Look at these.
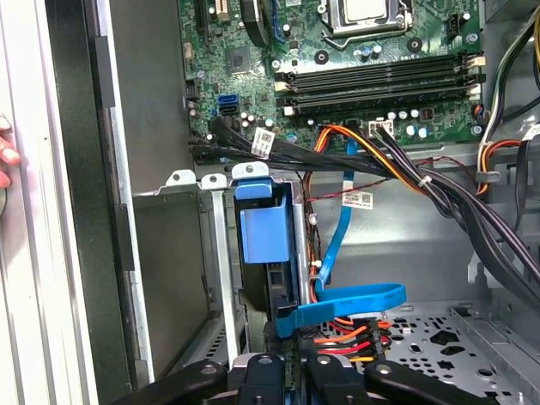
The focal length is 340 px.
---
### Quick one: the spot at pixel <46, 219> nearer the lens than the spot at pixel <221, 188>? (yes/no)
No.

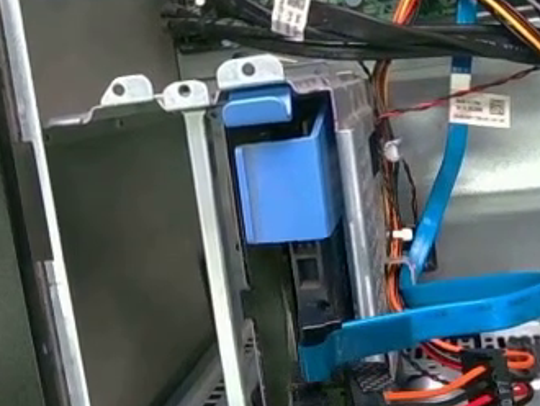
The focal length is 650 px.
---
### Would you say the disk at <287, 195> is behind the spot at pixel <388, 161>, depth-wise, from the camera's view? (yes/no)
No.

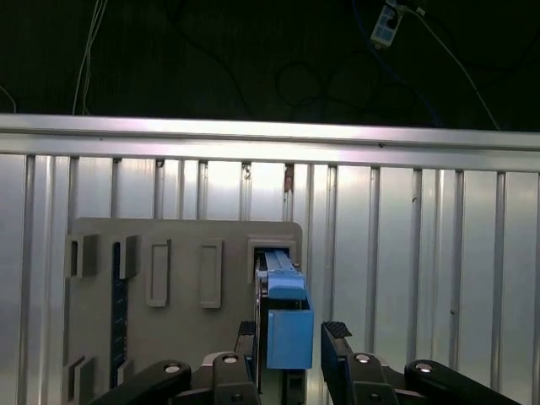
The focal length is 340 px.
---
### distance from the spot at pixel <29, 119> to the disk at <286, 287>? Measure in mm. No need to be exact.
302 millimetres.

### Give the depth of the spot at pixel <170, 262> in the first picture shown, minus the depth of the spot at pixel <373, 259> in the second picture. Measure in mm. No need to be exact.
53 millimetres.

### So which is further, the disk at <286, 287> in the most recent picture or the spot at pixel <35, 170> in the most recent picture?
The spot at pixel <35, 170> in the most recent picture.

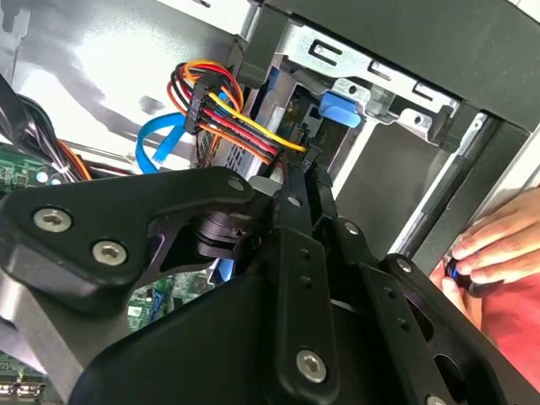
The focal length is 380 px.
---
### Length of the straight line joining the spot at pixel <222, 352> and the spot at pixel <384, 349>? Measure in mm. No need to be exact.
34 millimetres.

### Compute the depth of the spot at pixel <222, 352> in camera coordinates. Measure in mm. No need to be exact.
68 millimetres.

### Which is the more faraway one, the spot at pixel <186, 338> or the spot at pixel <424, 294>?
The spot at pixel <424, 294>.

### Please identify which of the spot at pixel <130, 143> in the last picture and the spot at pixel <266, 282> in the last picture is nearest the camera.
The spot at pixel <266, 282> in the last picture.

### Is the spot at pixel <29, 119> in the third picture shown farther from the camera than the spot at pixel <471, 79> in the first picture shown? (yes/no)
Yes.

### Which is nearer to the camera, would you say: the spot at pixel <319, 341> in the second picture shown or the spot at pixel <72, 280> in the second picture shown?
The spot at pixel <319, 341> in the second picture shown.

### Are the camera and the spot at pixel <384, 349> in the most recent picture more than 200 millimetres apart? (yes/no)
No.

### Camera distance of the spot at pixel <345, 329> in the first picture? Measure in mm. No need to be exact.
176 millimetres.

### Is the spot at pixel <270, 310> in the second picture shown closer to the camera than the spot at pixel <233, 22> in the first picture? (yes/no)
Yes.

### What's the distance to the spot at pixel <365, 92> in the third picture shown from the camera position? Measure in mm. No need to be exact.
1149 millimetres.

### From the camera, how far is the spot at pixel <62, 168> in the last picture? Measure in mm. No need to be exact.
222 millimetres.

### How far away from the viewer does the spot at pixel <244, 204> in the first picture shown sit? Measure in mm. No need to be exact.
163 millimetres.

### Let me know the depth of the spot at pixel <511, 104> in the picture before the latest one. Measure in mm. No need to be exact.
1161 millimetres.

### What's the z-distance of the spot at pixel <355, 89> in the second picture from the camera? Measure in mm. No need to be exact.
206 millimetres.

